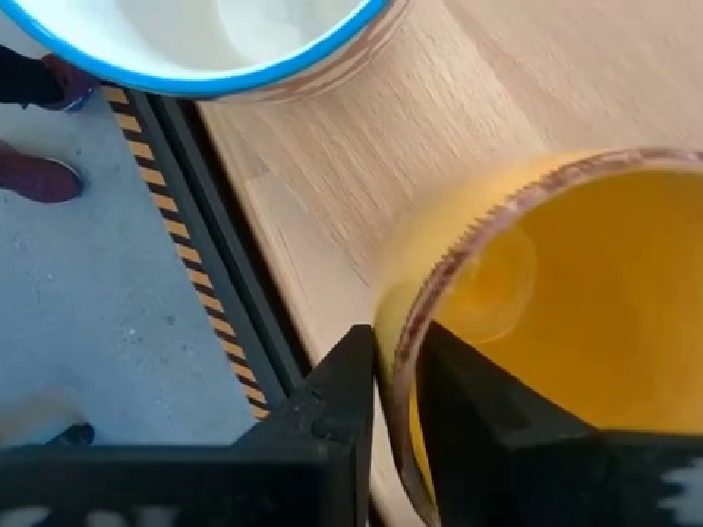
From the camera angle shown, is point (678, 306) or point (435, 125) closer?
point (678, 306)

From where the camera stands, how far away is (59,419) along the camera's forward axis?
1.23 metres

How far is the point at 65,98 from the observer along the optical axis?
0.98m

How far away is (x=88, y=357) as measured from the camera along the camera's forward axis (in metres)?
1.18

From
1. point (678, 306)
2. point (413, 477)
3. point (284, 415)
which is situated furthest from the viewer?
point (678, 306)

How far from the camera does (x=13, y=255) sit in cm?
113.5

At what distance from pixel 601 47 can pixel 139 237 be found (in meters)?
1.10

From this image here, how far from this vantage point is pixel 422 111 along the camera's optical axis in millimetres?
172

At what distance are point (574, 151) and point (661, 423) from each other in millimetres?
96

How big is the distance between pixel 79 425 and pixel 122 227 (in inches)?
21.67

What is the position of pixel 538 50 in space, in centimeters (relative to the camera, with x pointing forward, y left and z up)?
(16.3, -6.4, 7.3)

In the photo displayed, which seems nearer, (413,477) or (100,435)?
(413,477)

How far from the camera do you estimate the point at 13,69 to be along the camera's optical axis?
2.689 ft

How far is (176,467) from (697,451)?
0.128ft

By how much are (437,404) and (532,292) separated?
0.09 meters

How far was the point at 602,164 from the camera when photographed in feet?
0.25

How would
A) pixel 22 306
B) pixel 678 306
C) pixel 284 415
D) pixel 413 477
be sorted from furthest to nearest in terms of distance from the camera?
pixel 22 306
pixel 678 306
pixel 413 477
pixel 284 415

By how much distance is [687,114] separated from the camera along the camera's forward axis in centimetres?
16.3

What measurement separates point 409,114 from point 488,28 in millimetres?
39

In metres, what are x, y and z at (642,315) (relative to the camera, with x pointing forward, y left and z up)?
(0.128, -0.078, -0.014)

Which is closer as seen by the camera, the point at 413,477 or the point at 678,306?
the point at 413,477

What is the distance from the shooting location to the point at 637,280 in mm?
127

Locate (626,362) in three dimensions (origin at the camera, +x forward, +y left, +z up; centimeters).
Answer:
(13.1, -7.6, -2.7)
